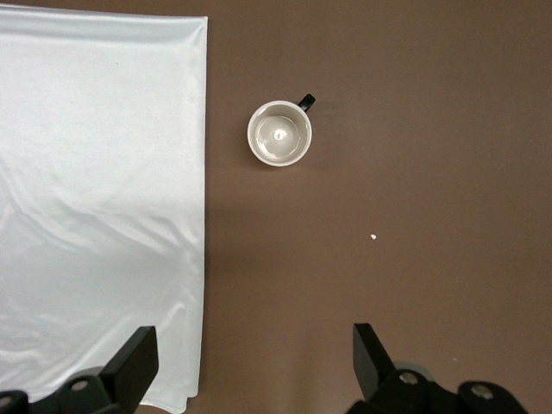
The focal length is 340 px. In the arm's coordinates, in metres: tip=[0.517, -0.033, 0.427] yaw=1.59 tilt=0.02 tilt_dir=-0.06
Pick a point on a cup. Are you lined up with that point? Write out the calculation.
Cup: at (279, 128)
Spot straight below the gripper: (269, 210)
Offset right in the picture ≈ 0.018 m
Offset up in the picture ≈ 0.140 m
Picture right, in the arm's axes = (cos(yaw), sin(yaw)) = (cos(1.59), sin(1.59)) = (-0.019, 1.000)
Picture up, in the arm's axes = (-sin(yaw), cos(yaw)) = (-1.000, -0.019)
Move = offset right × picture right + offset up × picture up = 0.018 × (-0.019, 1.000) + 0.140 × (-1.000, -0.019) = (-0.140, 0.015) m
Goal = tip + move = (0.517, -0.033) + (-0.140, 0.015) = (0.377, -0.018) m
Length of the move = √((-0.140)² + 0.015²) = 0.141 m
Lined up (within 0.02 m)? 0.141 ≥ 0.02, so no
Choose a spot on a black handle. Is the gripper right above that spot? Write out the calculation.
Black handle: at (307, 101)
Spot straight below the gripper: (269, 210)
Offset right in the picture ≈ 0.060 m
Offset up in the picture ≈ 0.174 m
Picture right, in the arm's axes = (cos(yaw), sin(yaw)) = (cos(1.59), sin(1.59)) = (-0.019, 1.000)
Picture up, in the arm's axes = (-sin(yaw), cos(yaw)) = (-1.000, -0.019)
Move = offset right × picture right + offset up × picture up = 0.060 × (-0.019, 1.000) + 0.174 × (-1.000, -0.019) = (-0.175, 0.057) m
Goal = tip + move = (0.517, -0.033) + (-0.175, 0.057) = (0.342, 0.024) m
Length of the move = √((-0.175)² + 0.057²) = 0.184 m
Lined up (within 0.02 m)? 0.184 ≥ 0.02, so no
